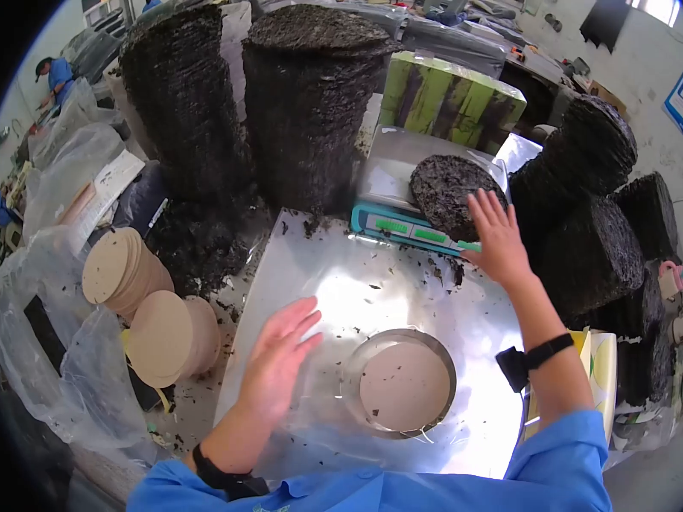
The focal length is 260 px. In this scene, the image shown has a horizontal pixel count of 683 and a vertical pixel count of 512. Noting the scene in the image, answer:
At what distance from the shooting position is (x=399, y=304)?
0.475m

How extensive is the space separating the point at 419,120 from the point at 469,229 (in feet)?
1.222

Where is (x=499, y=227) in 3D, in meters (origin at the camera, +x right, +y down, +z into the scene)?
(0.238, -0.044, 0.344)

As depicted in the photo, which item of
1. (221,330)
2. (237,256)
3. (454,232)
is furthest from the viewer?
(237,256)

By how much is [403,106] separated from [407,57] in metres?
0.139

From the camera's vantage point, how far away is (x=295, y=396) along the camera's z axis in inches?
14.13

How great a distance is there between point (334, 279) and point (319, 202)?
0.533 ft

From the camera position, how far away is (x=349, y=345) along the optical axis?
0.421 metres

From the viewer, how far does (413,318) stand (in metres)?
0.456

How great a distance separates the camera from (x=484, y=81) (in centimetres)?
44.7

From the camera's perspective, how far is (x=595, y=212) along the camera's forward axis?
29.1 centimetres

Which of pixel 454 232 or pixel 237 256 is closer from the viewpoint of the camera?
pixel 454 232

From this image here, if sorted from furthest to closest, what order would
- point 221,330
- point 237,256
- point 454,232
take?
point 237,256 → point 221,330 → point 454,232

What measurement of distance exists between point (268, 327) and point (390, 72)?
58.0 cm

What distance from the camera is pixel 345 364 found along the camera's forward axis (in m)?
0.368

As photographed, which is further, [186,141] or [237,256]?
[237,256]

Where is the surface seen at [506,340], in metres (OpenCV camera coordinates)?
(0.327, 0.173, 0.433)

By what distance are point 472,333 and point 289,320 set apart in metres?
0.346

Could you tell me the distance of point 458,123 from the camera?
1.849 feet

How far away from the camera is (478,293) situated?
1.569 ft

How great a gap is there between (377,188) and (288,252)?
211mm

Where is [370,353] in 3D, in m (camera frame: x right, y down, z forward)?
(0.041, 0.149, 0.377)
